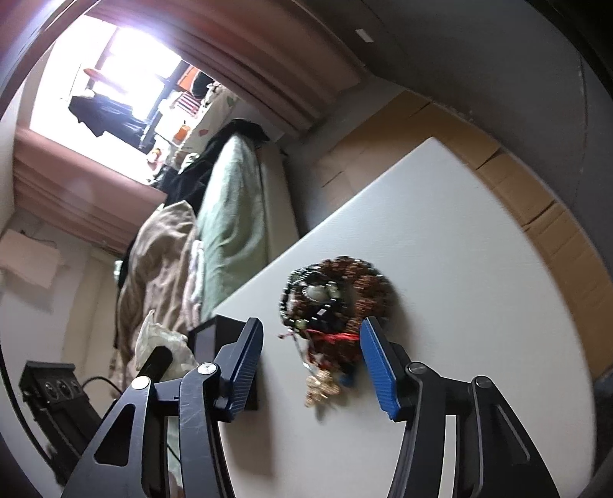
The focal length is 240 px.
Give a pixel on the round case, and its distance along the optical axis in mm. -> Not in the image.
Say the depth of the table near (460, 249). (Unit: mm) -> 152 mm.
